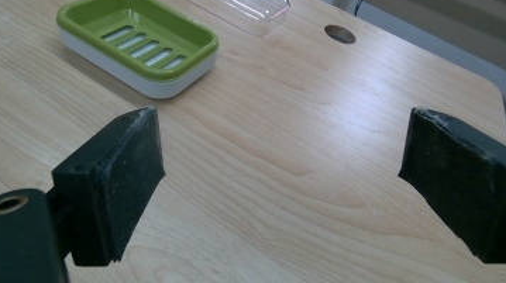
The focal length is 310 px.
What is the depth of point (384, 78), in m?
0.397
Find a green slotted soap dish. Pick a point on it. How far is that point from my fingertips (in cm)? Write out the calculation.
Where the fingertips would meet: pixel (290, 131), depth ~ 11.2 cm
Green slotted soap dish: pixel (140, 40), depth ~ 30.9 cm
Forward = object depth - fingertip depth = 30.9 - 11.2 = 19.7 cm
Right of the fingertips ~ -13.6 cm
Down from the fingertips ~ -8.1 cm
Total distance = sqrt(forward**2 + right**2 + down**2) = sqrt(19.7**2 + (-13.6)**2 + (-8.1)**2) = 25.3 cm
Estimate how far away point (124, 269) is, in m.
0.176
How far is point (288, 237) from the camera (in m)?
0.215
